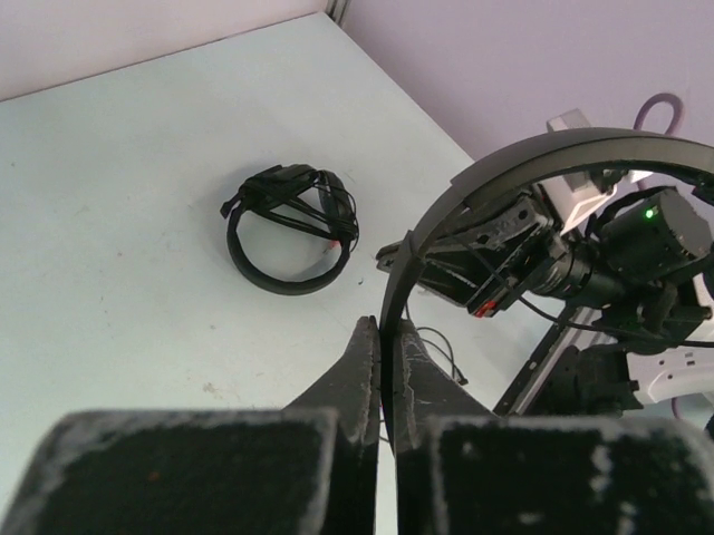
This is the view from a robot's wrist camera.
What's the z-distance of the point at column 6, row 184 from the camera? Round it. Tell me briefly. 57 centimetres, roughly.
is the point at column 650, row 478 nearer to camera compared to the point at column 404, row 33 yes
Find the depth of the point at column 502, row 352. Round it. Tell me briefly. Approximately 69 centimetres.
What's the camera depth reading for the point at column 248, row 151? Round it. Tell me briefly. Roughly 71 centimetres.
Report the depth value at the point at column 254, row 235. Round it. Tell me briefly. Approximately 65 centimetres.
How far away from the viewer does the point at column 59, row 136 sit? Round it. Tell me briefly. Estimated at 62 centimetres.
